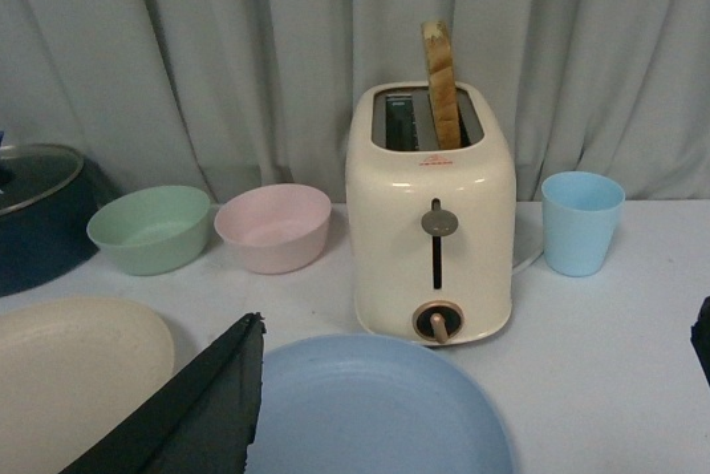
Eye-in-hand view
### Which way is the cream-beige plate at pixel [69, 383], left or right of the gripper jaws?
left

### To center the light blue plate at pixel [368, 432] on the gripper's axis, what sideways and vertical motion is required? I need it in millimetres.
left 41 mm, down 253 mm

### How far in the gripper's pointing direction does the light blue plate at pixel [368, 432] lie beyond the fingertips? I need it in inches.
about 6.2 in

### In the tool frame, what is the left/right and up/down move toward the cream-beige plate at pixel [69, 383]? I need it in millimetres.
left 278 mm, down 260 mm

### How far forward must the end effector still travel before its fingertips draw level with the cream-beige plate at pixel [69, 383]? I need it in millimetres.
about 204 mm

